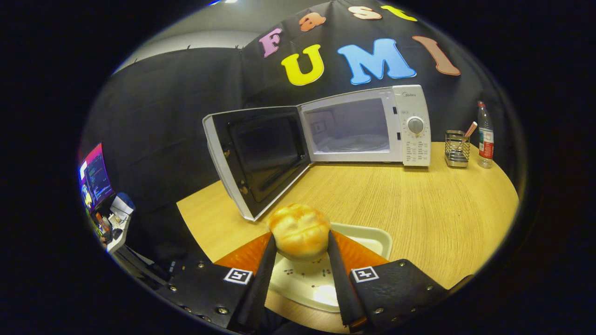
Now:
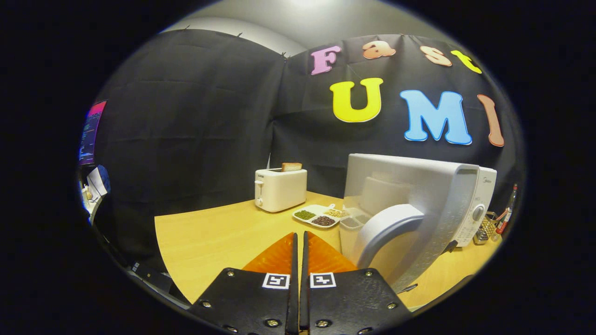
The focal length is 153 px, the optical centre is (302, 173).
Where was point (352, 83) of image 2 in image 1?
[297, 55]
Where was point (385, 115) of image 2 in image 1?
[331, 71]
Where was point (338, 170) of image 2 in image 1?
hidden
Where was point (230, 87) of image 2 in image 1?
[201, 89]
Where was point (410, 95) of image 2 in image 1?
[346, 50]
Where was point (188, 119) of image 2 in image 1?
[179, 125]
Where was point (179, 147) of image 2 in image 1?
[180, 147]
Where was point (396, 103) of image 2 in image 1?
[337, 60]
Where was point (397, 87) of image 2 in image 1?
[334, 46]
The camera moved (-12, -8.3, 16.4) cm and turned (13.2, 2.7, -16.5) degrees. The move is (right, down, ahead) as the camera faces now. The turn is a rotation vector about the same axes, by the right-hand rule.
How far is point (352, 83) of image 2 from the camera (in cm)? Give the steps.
Same point in image 1: (297, 55)
Lens distortion: too large to triangulate
Depth by eye ≈ 65.3 cm
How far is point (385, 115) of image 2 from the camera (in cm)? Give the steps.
Same point in image 1: (331, 71)
Lens distortion: too large to triangulate
Depth by eye ≈ 57.2 cm
